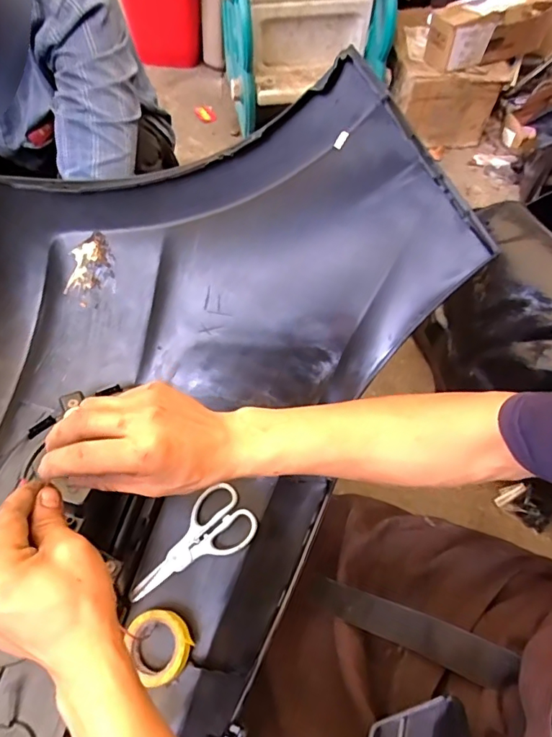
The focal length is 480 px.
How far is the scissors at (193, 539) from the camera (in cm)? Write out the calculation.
Edges: (131, 591), (257, 527)
True span parallel to the image plane ≈ 15.4 cm
Apparent span = √((257 − 131)² + (591 − 527)²) = 141 px
Distance from the camera = focal length × true span ÷ apparent span = 480 × 15.4 ÷ 141 = 52.4 cm
